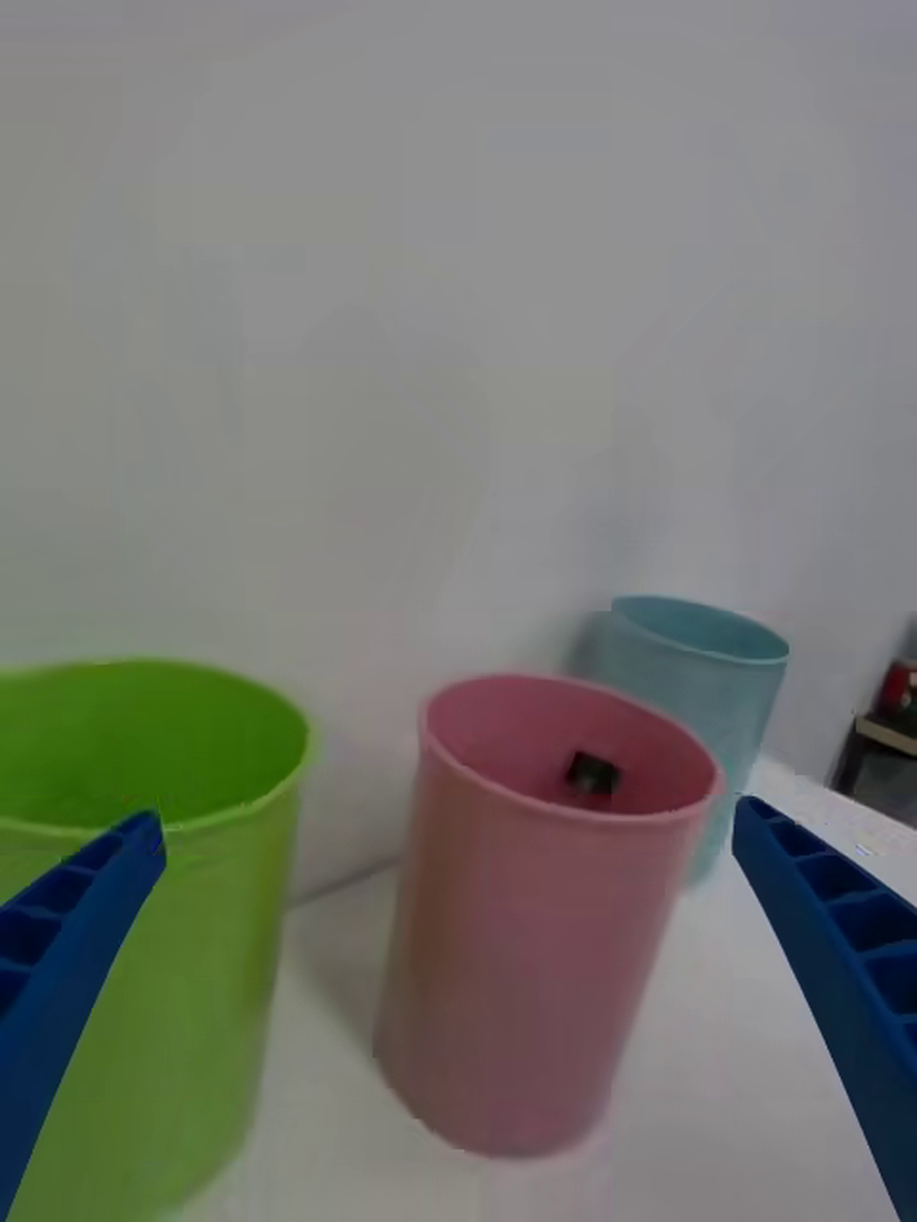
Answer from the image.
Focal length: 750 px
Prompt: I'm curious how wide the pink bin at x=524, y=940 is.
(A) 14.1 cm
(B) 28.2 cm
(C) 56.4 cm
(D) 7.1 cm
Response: (A) 14.1 cm

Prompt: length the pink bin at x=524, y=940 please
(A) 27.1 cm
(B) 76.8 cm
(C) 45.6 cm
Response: (A) 27.1 cm

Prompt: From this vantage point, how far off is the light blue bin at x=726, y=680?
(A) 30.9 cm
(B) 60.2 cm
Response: (B) 60.2 cm

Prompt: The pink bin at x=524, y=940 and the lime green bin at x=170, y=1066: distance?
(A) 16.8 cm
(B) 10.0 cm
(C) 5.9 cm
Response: (A) 16.8 cm

